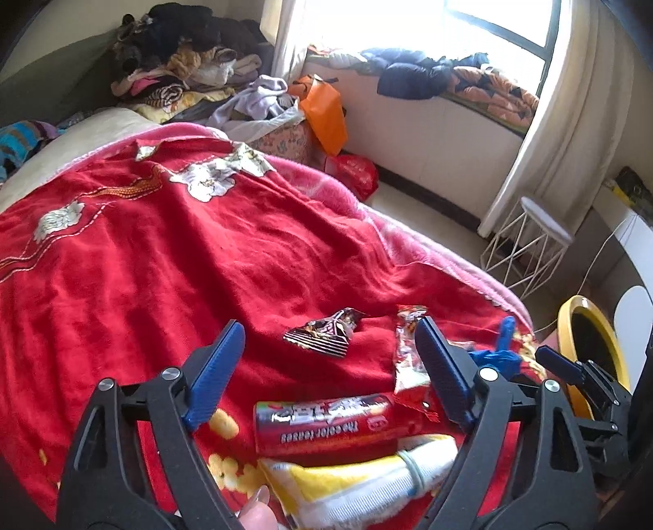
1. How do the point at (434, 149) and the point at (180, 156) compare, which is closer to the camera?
The point at (180, 156).
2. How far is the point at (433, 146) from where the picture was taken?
1207 mm.
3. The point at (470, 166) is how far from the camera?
1138 mm.
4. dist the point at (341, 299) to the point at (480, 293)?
153 mm.
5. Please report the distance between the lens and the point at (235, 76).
1156 mm.
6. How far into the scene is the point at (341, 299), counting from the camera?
201 mm.
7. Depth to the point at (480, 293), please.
228 mm.
